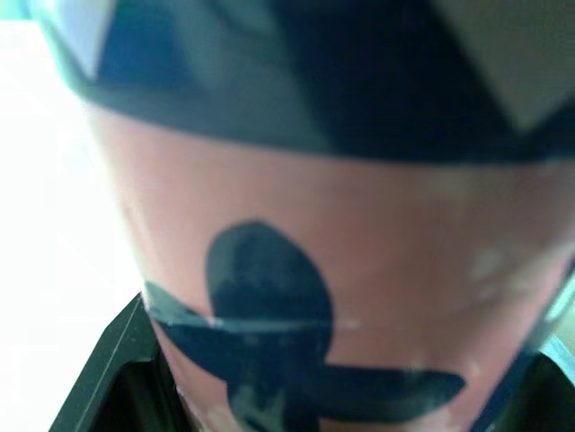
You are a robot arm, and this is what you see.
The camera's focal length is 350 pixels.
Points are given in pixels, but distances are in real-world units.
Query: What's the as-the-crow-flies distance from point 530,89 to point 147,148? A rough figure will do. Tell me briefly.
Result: Close to 56 millimetres.
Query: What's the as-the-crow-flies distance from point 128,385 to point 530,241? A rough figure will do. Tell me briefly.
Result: Close to 76 millimetres.
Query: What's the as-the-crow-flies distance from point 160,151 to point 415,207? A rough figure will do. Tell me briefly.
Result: Close to 39 millimetres.
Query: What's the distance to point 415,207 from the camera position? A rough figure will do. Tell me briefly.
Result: Maybe 51 millimetres.
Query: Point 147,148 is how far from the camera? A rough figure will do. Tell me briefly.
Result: About 55 millimetres.
